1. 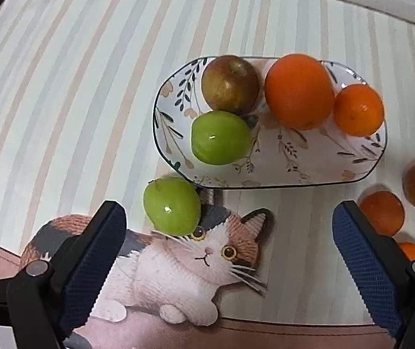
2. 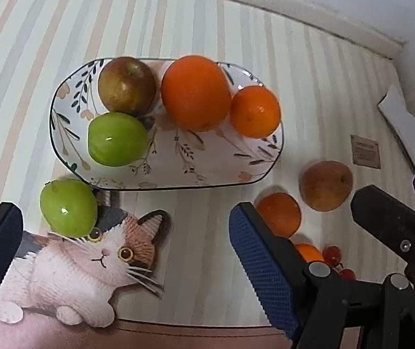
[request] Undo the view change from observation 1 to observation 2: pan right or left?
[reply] Left.
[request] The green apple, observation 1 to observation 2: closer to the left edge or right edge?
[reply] Left edge.
